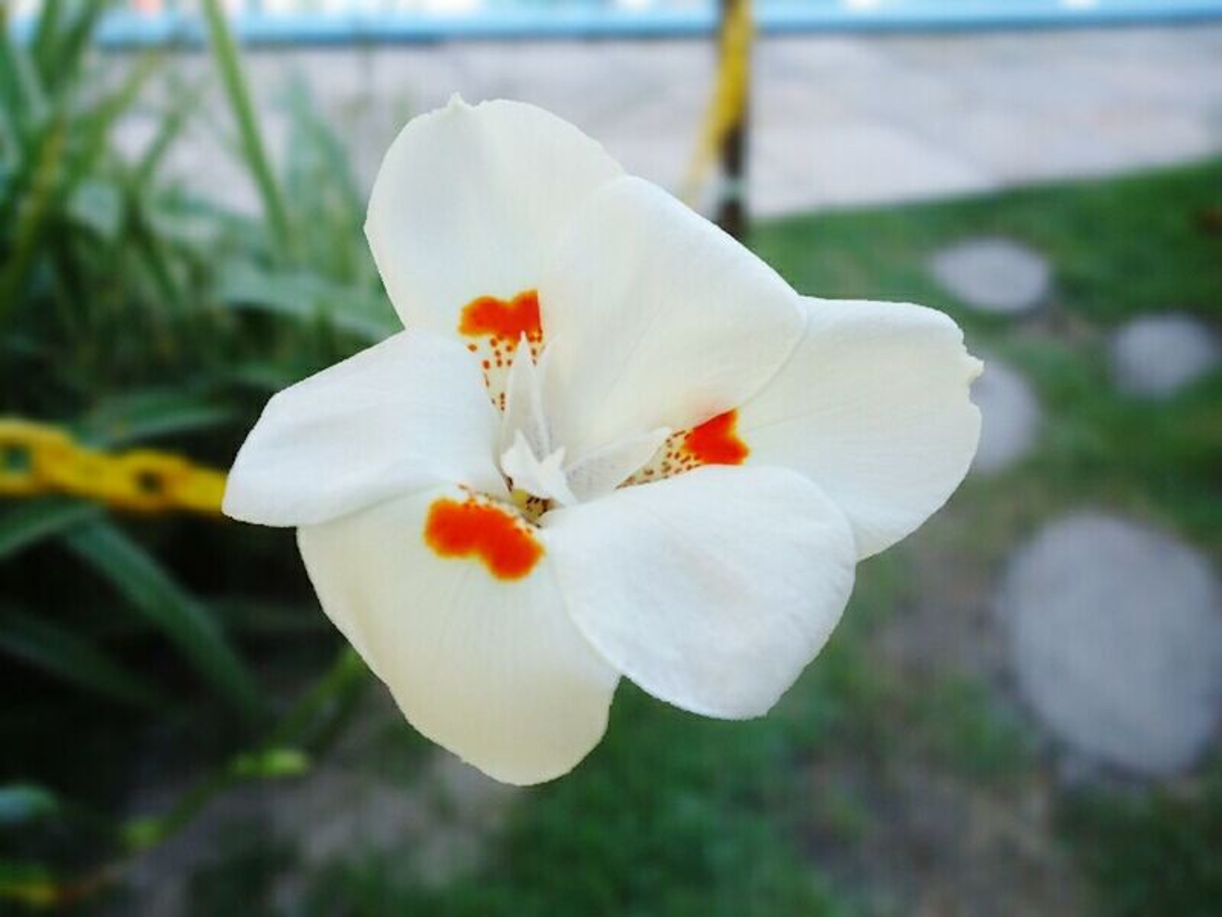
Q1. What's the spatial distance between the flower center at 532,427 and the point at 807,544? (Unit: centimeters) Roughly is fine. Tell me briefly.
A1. Roughly 3 centimeters.

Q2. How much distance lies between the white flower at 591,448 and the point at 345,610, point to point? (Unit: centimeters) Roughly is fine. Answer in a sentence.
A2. That's roughly 3 centimeters.

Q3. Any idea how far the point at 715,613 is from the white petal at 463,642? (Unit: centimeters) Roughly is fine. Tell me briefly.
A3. Around 2 centimeters.

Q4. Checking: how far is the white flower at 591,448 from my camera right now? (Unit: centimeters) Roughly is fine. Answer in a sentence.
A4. The white flower at 591,448 sits about 18 centimeters away.

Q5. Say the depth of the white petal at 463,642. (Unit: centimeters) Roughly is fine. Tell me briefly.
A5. Maybe 16 centimeters.

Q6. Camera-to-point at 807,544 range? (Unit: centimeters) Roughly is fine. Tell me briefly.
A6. About 16 centimeters from the camera.

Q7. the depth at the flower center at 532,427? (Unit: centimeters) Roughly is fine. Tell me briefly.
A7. About 18 centimeters from the camera.

